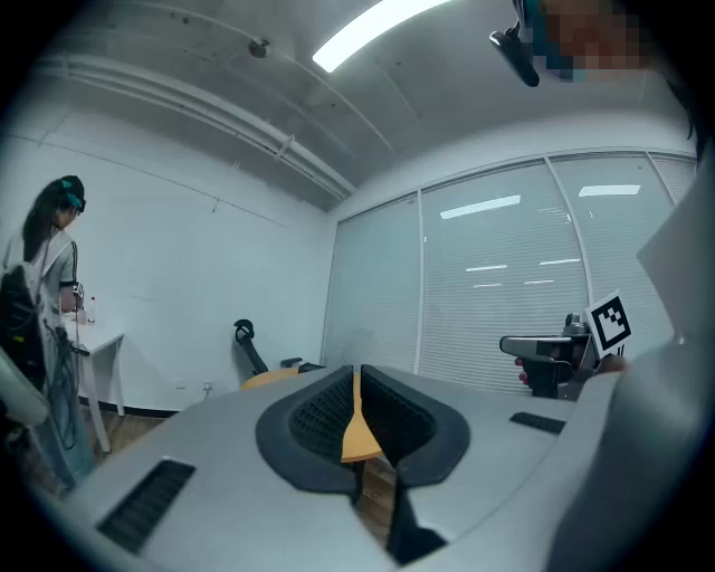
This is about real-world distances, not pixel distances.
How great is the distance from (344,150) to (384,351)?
9.005ft

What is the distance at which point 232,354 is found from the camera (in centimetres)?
145.1

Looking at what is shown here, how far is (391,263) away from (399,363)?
0.913 m

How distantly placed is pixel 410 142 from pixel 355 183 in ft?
3.062

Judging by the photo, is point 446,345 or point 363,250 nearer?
point 446,345

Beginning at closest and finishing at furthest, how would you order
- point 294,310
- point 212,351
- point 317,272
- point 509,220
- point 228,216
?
point 509,220 → point 212,351 → point 228,216 → point 294,310 → point 317,272

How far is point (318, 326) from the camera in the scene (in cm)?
206.7

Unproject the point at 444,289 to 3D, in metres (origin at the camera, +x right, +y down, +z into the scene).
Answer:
(0.659, 0.035, 1.205)

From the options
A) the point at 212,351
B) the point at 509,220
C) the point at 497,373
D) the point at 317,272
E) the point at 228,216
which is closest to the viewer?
the point at 497,373

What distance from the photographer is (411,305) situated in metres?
1.367

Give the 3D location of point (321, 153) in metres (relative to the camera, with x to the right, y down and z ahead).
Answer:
(-0.534, -1.933, 2.075)

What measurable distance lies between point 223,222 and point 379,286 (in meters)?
1.742

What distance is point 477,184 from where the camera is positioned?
44.30 inches

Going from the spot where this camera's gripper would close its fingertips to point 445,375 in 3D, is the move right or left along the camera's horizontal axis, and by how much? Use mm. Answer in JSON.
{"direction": "right", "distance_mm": 625}

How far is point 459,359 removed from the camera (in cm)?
102.1

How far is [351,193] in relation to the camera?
2.235m

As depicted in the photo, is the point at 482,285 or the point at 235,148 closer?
the point at 482,285

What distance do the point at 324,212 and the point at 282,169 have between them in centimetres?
88.3

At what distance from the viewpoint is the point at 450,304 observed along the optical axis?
1.150 m

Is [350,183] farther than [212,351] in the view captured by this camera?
Yes

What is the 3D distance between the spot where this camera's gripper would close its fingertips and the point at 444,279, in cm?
129.3

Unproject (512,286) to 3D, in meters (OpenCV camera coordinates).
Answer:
(1.019, 0.008, 0.885)

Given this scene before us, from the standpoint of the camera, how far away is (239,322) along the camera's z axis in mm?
1327

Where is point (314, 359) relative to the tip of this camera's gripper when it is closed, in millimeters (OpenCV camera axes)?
(-555, 885, 1894)

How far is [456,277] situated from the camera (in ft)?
3.801

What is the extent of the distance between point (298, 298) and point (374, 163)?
213.5 cm

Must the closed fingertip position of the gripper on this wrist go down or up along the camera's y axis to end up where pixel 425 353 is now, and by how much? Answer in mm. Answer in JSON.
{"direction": "down", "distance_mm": 474}
